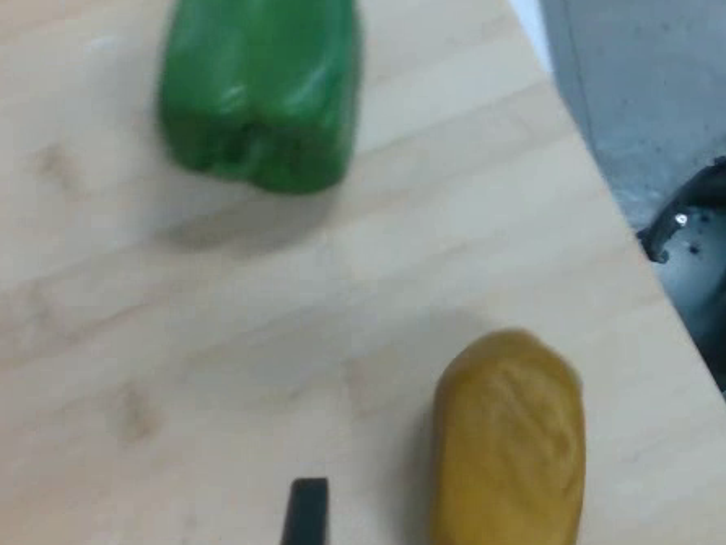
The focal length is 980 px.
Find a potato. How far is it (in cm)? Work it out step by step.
Pixel: (508, 467)
Edge pixels: (434, 469), (585, 472)
Span in pixels = sqrt((585 - 434)^2 + (472 - 469)^2) = 151 px
Physical span: about 4.6 cm
Depth = focal length * physical span / span in pixels = 980 * 4.6 / 151 = 29.9 cm
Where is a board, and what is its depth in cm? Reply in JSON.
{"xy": [52, 365], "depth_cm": 35.0}
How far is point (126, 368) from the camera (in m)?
0.35
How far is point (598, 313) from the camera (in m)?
0.37
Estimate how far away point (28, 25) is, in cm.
37.8
